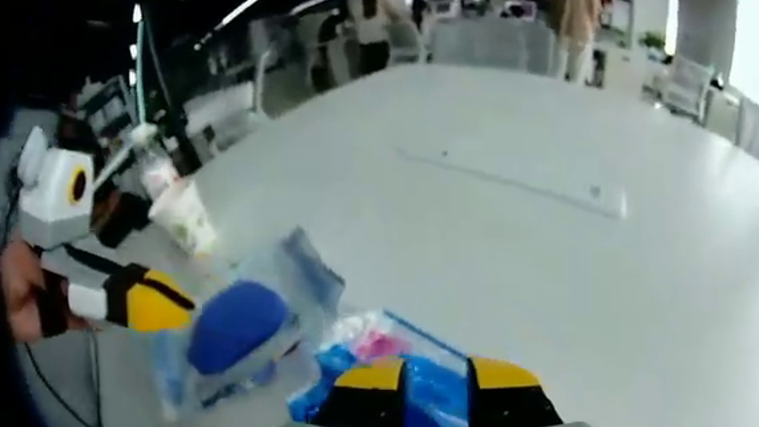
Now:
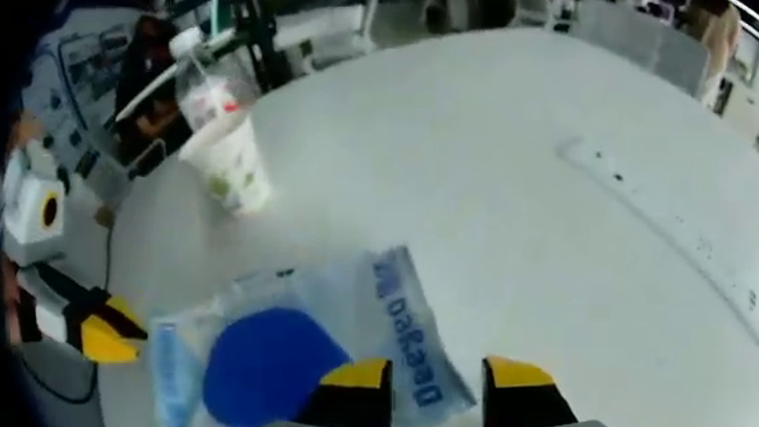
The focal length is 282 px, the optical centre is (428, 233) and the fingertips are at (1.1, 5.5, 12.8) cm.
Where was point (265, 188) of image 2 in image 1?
[211, 230]
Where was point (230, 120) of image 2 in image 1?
[180, 185]
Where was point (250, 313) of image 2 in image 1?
[217, 291]
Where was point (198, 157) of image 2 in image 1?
[163, 212]
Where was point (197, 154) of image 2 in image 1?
[161, 211]
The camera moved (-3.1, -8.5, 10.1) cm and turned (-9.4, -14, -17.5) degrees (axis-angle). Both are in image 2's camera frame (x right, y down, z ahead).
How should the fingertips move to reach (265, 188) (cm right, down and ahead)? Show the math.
Match in image 1: (211, 230)
Lens distortion: too large to triangulate
Depth by eye ≈ 21.8 cm
Right of the camera ≈ -14.5 cm
Down from the camera ≈ -4.0 cm
From the fingertips = (right, down, depth) - fingertips = (-14.5, -4.0, 21.8) - (1.1, 5.5, 12.8) = (-15.6, -9.5, 9.0) cm
Would the fingertips close on that exact spot? no
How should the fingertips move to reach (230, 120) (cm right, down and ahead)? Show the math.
Match in image 1: (180, 185)
Lens distortion: too large to triangulate
Depth by eye ≈ 19.2 cm
Right of the camera ≈ -17.8 cm
Down from the camera ≈ -10.2 cm
From the fingertips = (right, down, depth) - fingertips = (-17.8, -10.2, 19.2) - (1.1, 5.5, 12.8) = (-18.9, -15.7, 6.4) cm
Would the fingertips close on that exact spot? no
